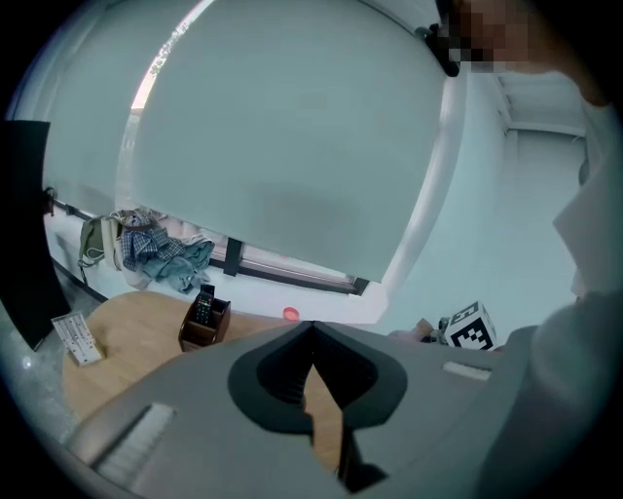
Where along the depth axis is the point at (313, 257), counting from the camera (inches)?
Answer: 30.8 inches
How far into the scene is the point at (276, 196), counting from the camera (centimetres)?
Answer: 65.1 centimetres
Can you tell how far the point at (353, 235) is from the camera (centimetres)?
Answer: 77.1 centimetres
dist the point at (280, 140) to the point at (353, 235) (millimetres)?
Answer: 587 millimetres
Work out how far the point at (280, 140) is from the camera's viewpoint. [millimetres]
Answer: 561 millimetres
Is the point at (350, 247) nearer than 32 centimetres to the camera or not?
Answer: no
